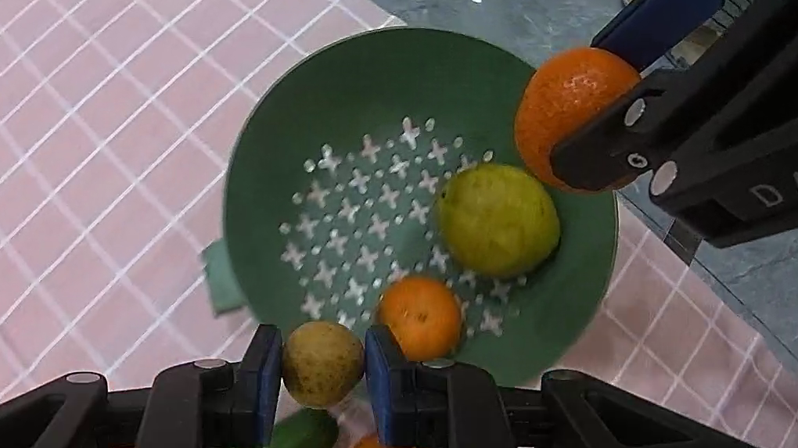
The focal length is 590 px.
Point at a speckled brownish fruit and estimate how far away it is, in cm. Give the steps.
Location: (322, 364)
Edge pixels: (323, 320), (323, 409)
Size in pixels = 409 - 320 = 89 px
Actual size ≈ 2.3 cm
Distance = focal length * actual size / size in pixels = 590 * 2.3 / 89 = 15.2 cm
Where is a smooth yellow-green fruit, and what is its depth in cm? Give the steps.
Location: (498, 220)
Edge pixels: (478, 163), (516, 278)
Size in pixels = sqrt((516 - 478)^2 + (278 - 163)^2) = 121 px
Actual size ≈ 6.3 cm
Distance = focal length * actual size / size in pixels = 590 * 6.3 / 121 = 30.7 cm
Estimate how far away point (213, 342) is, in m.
0.33
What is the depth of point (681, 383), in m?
0.31
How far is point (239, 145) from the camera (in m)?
0.28
